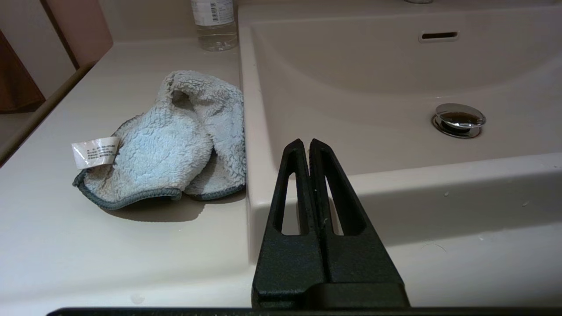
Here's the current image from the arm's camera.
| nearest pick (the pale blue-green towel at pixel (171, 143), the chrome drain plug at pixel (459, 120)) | pale blue-green towel |
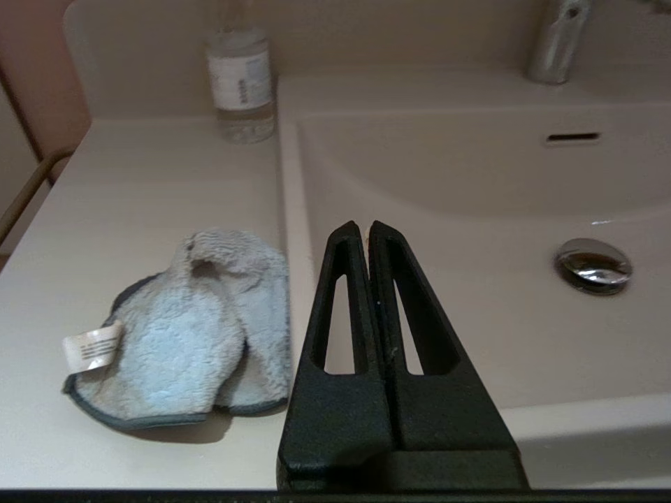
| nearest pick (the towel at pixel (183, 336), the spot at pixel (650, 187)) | towel at pixel (183, 336) |
